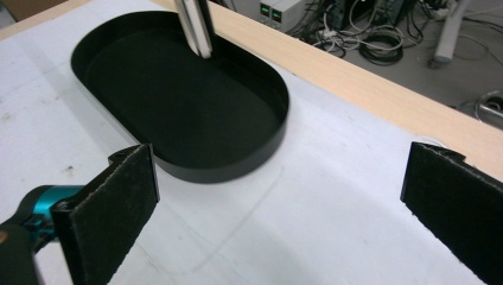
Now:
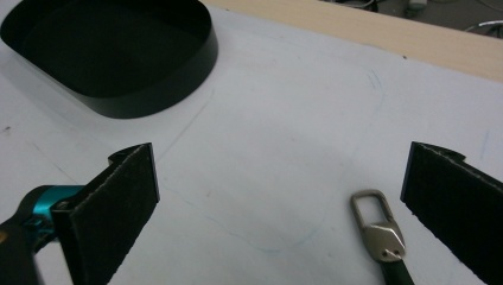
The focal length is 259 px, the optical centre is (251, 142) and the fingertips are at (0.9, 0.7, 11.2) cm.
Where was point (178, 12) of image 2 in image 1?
[246, 69]
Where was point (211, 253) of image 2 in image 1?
out of view
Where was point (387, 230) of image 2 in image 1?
out of view
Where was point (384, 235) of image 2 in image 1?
out of view
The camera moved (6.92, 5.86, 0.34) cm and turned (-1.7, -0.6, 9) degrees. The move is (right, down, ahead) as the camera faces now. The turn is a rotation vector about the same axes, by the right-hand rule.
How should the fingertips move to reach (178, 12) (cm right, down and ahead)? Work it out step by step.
Same point in image 1: (246, 69)
Lens distortion: small
Without the rotation = (246, 69) rotated by (1.7, 0.6, -9) degrees = (237, 62)
Shift in x = 237 - 178 = 59 px
Pixels from centre = 237 - 251 = -14 px
Depth = (focal length * move right - pixels from centre * move ahead) / shift = (259 * 6.92 - (-14) * 0.34) / 59 = (1792.28 - (-4.76)) / 59 = 1797.04 / 59 = 30.5 cm
Right of the camera = (x - centre x) * depth / focal length = (178 - 251) * 30.5 / 259 = -8.6 cm
Down from the camera = (y - centre y) * depth / focal length = (12 - 142) * 30.5 / 259 = -15.3 cm
Offset = (right, down, depth) - fingertips = (-8.6, -15.3, 30.5) - (0.9, 0.7, 11.2) = (-9.5, -16.0, 19.3) cm
Between the fingers? no
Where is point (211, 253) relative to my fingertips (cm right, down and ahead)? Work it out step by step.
Same point in image 1: out of view, so can't triangulate
Estimated depth ≈ 16.1 cm
Right of the camera = (x - centre x) * depth / focal length = (211 - 251) * 16.1 / 259 = -2.5 cm
Down from the camera = (y - centre y) * depth / focal length = (253 - 142) * 16.1 / 259 = 6.9 cm
Offset = (right, down, depth) - fingertips = (-2.5, 6.9, 16.1) - (0.9, 0.7, 11.2) = (-3.4, 6.2, 4.9) cm
Between the fingers? no
